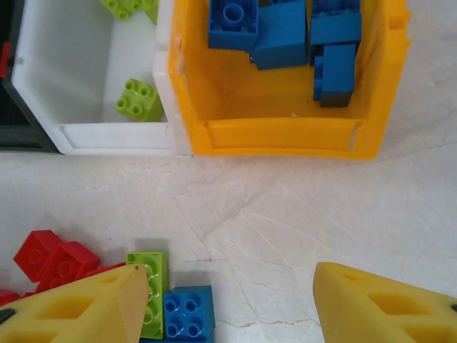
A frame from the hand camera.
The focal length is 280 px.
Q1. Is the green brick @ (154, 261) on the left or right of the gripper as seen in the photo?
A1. My answer: left.

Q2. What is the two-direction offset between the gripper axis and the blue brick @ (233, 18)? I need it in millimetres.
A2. Move 3 millimetres right and 82 millimetres up.

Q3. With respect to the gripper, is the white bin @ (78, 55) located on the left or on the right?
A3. Left.

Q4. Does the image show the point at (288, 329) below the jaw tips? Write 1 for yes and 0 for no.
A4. 1.

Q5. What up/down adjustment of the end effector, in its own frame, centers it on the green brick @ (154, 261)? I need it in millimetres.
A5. Move the gripper 88 millimetres down.

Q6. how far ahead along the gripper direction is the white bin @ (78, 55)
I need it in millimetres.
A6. 184 millimetres from the fingertips.

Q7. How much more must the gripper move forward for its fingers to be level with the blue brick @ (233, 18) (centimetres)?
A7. Estimated 13.9 centimetres.

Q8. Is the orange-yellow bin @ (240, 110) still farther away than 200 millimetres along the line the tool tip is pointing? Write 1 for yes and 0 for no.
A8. 0

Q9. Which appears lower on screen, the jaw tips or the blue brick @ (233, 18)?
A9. The jaw tips are lower in the 2D image.

